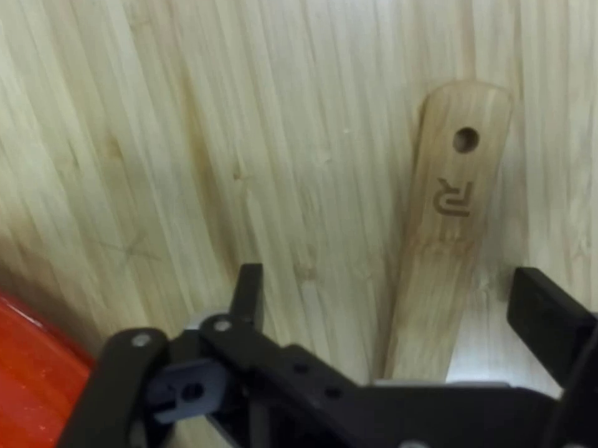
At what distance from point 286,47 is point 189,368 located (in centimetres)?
9.6

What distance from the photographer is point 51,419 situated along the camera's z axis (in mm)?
185

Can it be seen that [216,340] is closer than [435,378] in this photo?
Yes

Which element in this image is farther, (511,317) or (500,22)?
(511,317)

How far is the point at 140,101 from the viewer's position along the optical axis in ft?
0.48

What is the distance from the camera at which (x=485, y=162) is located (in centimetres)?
13.8

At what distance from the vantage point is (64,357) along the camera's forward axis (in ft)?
0.51

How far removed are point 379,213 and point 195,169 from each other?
6.4cm

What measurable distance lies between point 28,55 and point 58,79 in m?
0.01

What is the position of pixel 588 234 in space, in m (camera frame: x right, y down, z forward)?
(0.097, 0.004, 0.152)

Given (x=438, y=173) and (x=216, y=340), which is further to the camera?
(x=438, y=173)

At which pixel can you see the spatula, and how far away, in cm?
(441,280), 15.1 cm

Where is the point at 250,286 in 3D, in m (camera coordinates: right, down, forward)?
(-0.015, 0.019, 0.137)

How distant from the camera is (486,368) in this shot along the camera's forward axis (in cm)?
17.1

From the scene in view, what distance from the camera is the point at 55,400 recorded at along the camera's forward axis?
0.18 metres

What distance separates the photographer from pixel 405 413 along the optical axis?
7.9 cm

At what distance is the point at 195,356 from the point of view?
11.1cm

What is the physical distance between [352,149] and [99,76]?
8.4 cm
